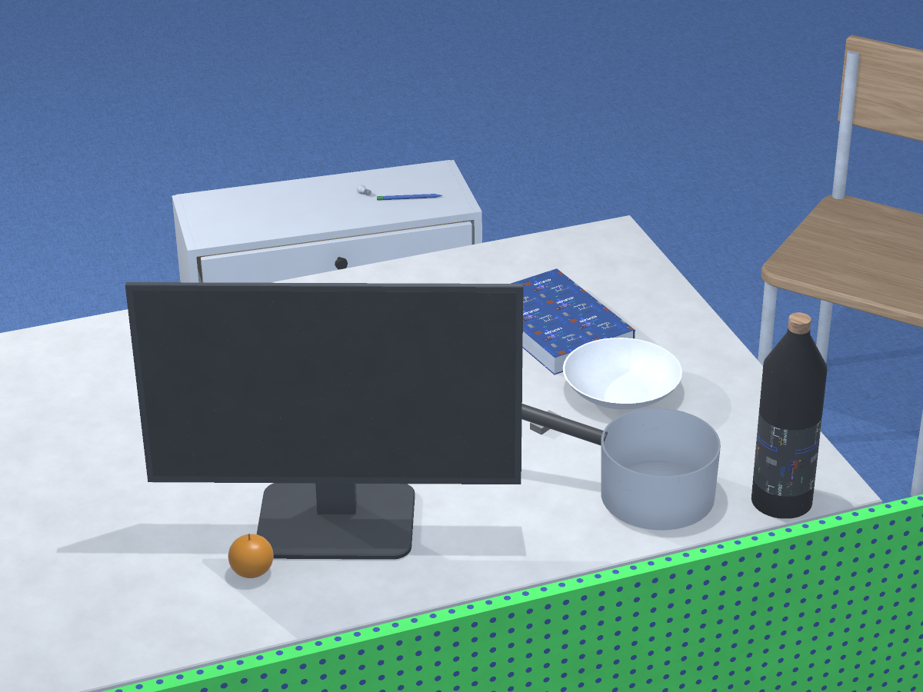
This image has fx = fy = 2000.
Query: How much deeper does the book seen at <564, 319> sit in the image than the monitor seen at <330, 399>?
A) 1.7 feet
B) 0.9 feet
Result: A
Query: What's the camera depth reading for the pot seen at <650, 454>?
A) 19.1 feet
B) 9.7 feet
C) 4.9 feet
D) 2.5 feet
Result: B
Query: Estimate how far from the lens the bowl seen at <622, 372> is.
A) 5.9 feet
B) 10.4 feet
Result: B
Query: checking depth order, point <774, 603> or point <658, 473> nearer the camera?
A) point <658, 473>
B) point <774, 603>
Result: B
Query: the depth at point <531, 293>?
A) 10.9 feet
B) 2.1 feet
C) 3.6 feet
D) 6.3 feet
Result: A
